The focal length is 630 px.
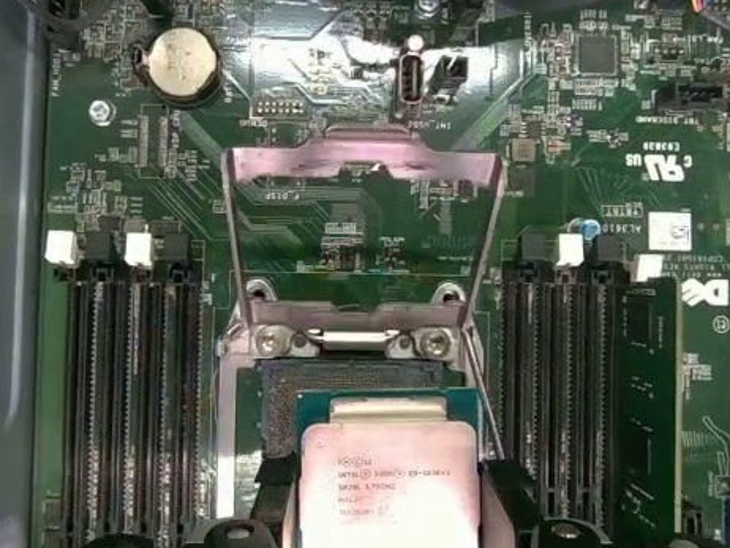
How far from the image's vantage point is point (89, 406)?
0.584 feet

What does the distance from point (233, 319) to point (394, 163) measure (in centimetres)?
6.5

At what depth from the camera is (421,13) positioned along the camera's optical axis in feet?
0.602

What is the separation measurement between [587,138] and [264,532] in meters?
0.143

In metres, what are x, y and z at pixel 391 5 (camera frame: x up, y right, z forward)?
(0.081, 0.008, 0.184)

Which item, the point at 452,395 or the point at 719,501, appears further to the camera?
the point at 719,501

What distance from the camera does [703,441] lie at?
0.621ft

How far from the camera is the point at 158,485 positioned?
0.180m

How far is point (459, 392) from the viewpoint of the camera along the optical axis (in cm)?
15.6

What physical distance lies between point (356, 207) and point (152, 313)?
66mm

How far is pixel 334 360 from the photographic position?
0.587 ft

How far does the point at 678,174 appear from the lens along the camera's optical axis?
0.617 ft

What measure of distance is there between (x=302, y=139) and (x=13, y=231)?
84 mm

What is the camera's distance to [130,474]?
17.9 centimetres

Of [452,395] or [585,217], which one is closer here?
[452,395]

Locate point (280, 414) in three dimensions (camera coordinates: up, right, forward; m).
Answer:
(-0.040, -0.024, 0.178)
